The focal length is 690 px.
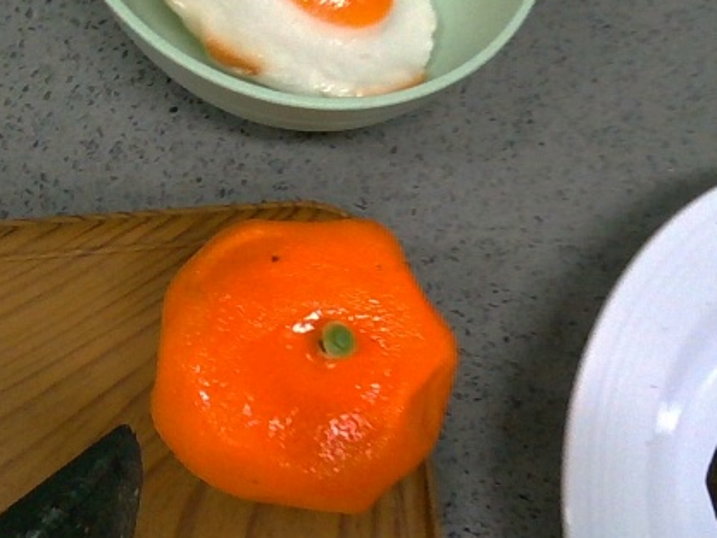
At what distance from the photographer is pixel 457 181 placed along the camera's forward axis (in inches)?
9.34

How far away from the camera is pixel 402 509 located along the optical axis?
194 mm

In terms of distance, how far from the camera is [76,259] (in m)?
0.195

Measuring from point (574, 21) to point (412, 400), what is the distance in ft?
0.602

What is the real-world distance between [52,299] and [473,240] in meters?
0.132

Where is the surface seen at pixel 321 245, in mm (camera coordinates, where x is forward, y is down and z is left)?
(152, -5, 8)

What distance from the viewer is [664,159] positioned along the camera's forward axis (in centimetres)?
25.8

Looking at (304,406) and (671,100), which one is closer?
(304,406)

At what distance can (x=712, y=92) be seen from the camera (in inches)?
10.67

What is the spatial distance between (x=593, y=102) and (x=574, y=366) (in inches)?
3.89

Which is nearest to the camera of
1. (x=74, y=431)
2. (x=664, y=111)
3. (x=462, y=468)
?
(x=74, y=431)

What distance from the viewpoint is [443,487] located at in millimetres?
208

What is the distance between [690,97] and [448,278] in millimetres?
125

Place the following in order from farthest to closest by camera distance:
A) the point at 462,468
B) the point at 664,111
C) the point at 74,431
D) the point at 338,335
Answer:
the point at 664,111, the point at 462,468, the point at 74,431, the point at 338,335

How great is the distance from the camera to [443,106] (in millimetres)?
244

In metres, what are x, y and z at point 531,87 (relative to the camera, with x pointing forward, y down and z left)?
(0.254, -0.065, -0.062)

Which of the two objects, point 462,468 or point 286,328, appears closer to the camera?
point 286,328

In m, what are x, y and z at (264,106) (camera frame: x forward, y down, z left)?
(0.174, -0.040, 0.023)

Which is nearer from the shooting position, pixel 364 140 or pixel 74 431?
pixel 74 431

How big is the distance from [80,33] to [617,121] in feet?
0.618

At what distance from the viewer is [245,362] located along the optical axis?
142 mm

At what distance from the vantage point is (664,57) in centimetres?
27.0

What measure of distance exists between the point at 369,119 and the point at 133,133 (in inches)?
3.12
